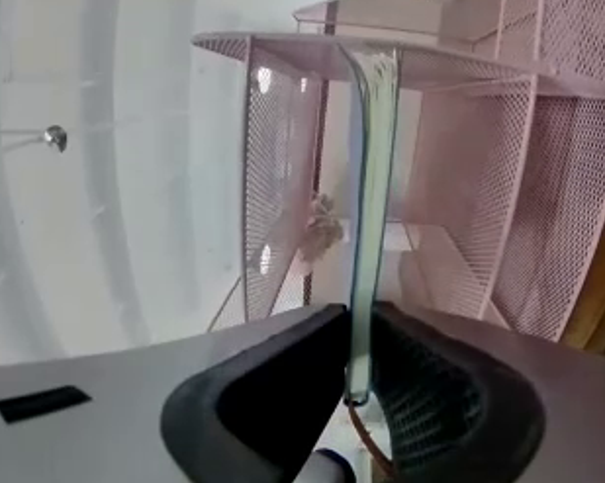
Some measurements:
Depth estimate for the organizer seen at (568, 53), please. ~10.0 centimeters.
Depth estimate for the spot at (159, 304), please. ~459.9 centimeters.
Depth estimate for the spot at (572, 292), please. ~17.2 centimeters.
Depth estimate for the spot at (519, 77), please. ~11.9 centimeters.
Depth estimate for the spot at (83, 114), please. ~259.6 centimeters.
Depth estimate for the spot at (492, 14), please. ~20.3 centimeters.
